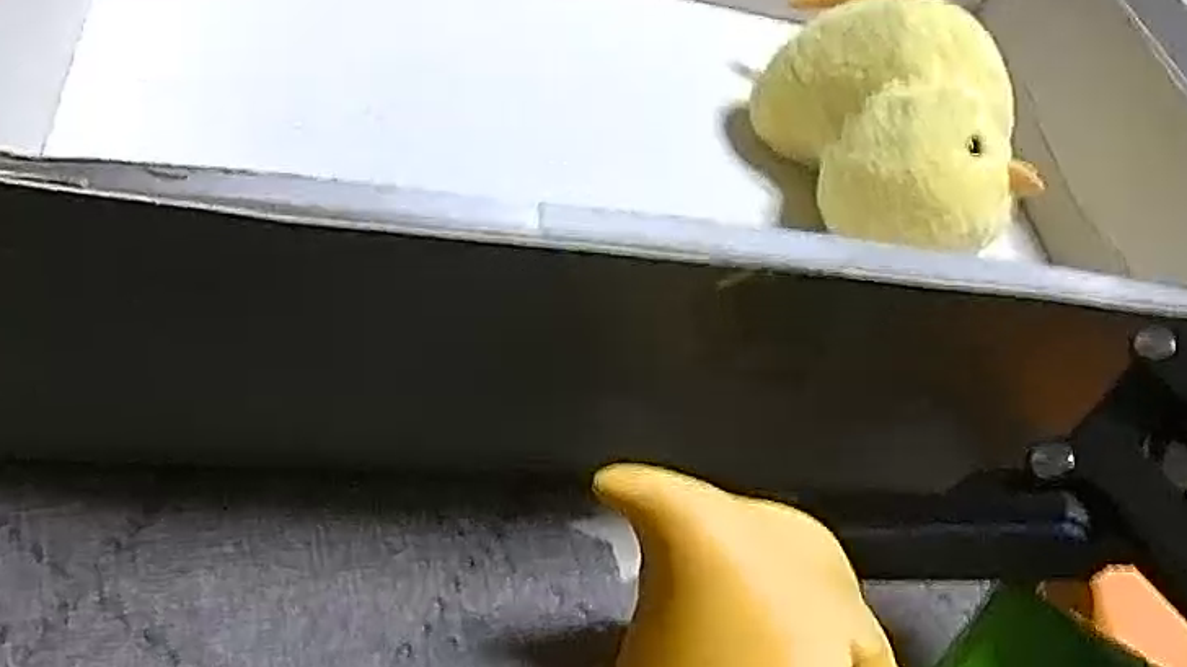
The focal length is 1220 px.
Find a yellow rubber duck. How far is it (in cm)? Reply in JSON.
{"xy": [894, 92], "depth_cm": 27.7}
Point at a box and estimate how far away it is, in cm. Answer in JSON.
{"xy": [323, 121], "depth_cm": 26.3}
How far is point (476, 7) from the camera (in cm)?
31.1
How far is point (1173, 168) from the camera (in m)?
0.299
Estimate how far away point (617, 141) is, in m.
0.295
